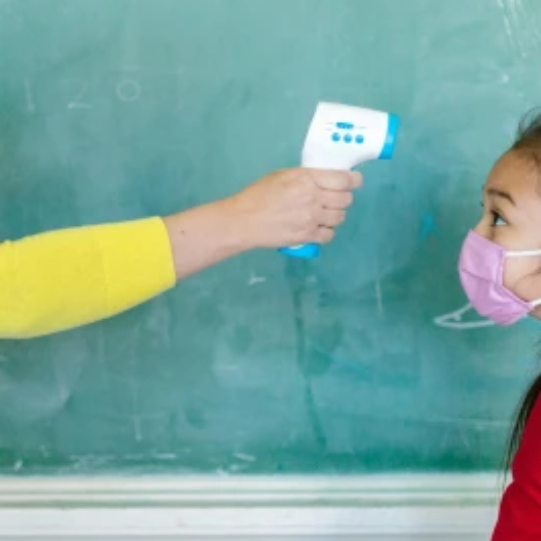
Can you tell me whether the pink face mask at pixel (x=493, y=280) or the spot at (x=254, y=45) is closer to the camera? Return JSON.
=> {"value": "pink face mask at pixel (x=493, y=280)"}
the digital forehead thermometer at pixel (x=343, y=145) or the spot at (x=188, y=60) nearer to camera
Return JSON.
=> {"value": "digital forehead thermometer at pixel (x=343, y=145)"}
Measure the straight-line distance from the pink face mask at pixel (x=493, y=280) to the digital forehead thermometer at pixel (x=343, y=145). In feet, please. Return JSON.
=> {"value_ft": 0.6}
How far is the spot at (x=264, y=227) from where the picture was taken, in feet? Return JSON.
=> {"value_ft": 5.7}
